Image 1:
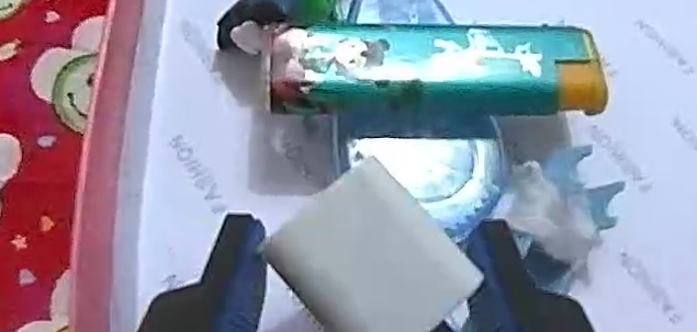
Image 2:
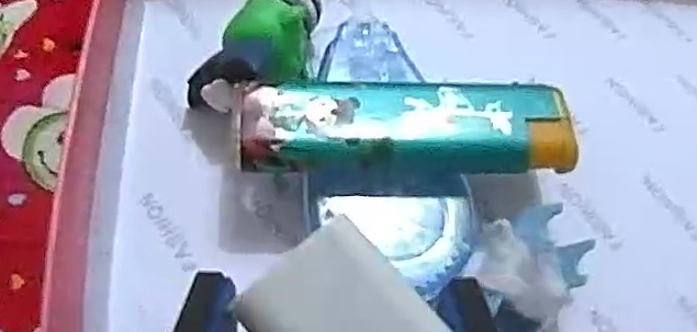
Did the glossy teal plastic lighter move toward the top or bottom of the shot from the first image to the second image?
Bottom

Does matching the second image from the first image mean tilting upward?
Yes

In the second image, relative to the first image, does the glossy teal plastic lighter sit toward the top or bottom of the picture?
Bottom

